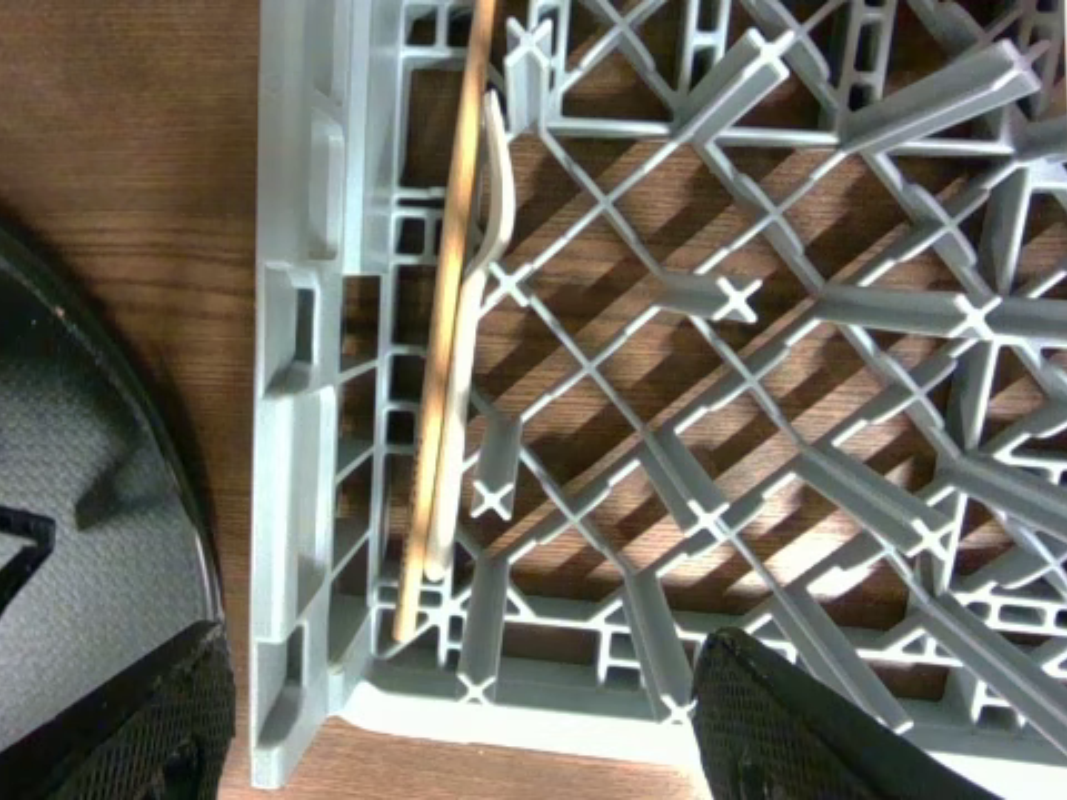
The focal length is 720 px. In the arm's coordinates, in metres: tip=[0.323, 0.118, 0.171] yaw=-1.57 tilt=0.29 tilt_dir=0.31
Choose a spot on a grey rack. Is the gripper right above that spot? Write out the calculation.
Grey rack: at (294, 334)
Spot straight below the gripper: (498, 478)
Offset right in the picture ≈ -0.054 m
Offset up in the picture ≈ 0.037 m
Picture right, in the arm's axes = (cos(yaw), sin(yaw)) = (cos(-1.57), sin(-1.57)) = (0.001, -1.000)
Picture up, in the arm's axes = (-sin(yaw), cos(yaw)) = (1.000, 0.001)
Move = offset right × picture right + offset up × picture up = -0.054 × (0.001, -1.000) + 0.037 × (1.000, 0.001) = (0.037, 0.054) m
New position = tip + move = (0.323, 0.118) + (0.037, 0.054) = (0.360, 0.172) m
Length of the move = √(0.037² + 0.054²) = 0.065 m
Lined up (within 0.02 m)? 0.065 ≥ 0.02, so no
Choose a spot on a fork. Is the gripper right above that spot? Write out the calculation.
Fork: at (450, 463)
Spot straight below the gripper: (498, 478)
Offset right in the picture ≈ -0.018 m
Offset up in the picture ≈ -0.009 m (measured parallel to the ground, though from here the point appears above the landing spot)
Picture right, in the arm's axes = (cos(yaw), sin(yaw)) = (cos(-1.57), sin(-1.57)) = (0.001, -1.000)
Picture up, in the arm's axes = (-sin(yaw), cos(yaw)) = (1.000, 0.001)
Move = offset right × picture right + offset up × picture up = -0.018 × (0.001, -1.000) + (-0.009) × (1.000, 0.001) = (-0.009, 0.018) m
New position = tip + move = (0.323, 0.118) + (-0.009, 0.018) = (0.314, 0.136) m
Length of the move = √((-0.009)² + 0.018²) = 0.02012 m
Lined up (within 0.02 m)? 0.02012 ≥ 0.02, so no
